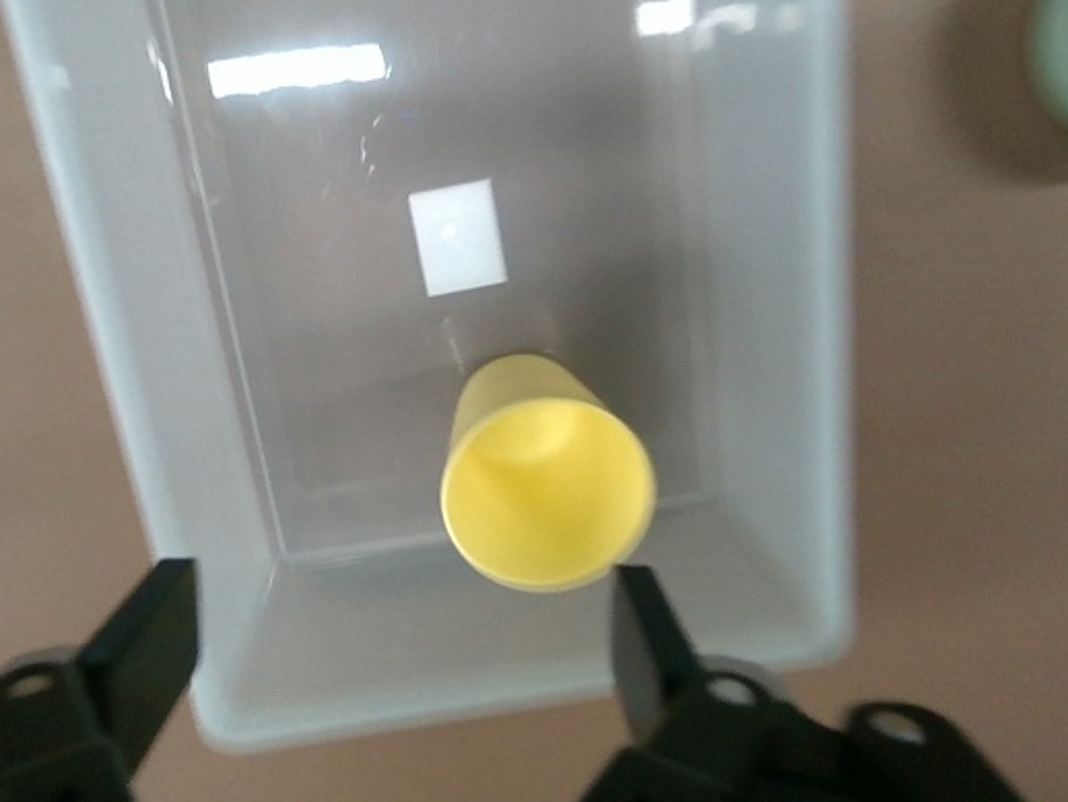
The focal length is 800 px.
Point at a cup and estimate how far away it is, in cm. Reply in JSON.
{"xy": [549, 491], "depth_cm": 34.4}
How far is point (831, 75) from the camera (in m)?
0.25
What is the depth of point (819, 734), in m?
0.11
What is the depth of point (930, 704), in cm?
42.8
